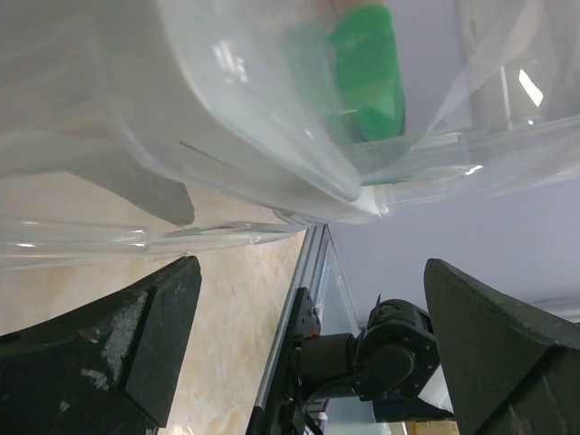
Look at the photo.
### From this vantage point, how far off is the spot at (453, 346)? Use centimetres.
Around 11.6 centimetres.

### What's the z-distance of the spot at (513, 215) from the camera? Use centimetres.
Around 62.4 centimetres.

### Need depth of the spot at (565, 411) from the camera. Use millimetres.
Around 64 millimetres.

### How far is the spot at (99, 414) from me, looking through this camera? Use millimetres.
Around 82 millimetres.

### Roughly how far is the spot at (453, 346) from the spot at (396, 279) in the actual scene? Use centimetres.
Around 63.2 centimetres.

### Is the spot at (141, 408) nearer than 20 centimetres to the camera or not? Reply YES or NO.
YES.

